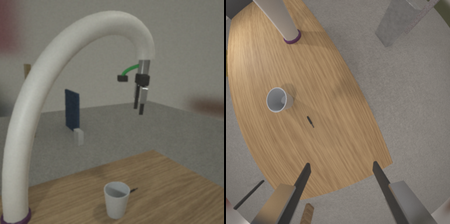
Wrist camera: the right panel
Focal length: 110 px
### Of the spot at pixel x=354, y=193 and the plug at x=310, y=121, is the latter farther from the camera?
No

### Would the spot at pixel x=433, y=87 be more than 3 meters from the camera in this shot?
No

### quick q: the spot at pixel x=369, y=90 farther from cam than the spot at pixel x=325, y=39?
Yes

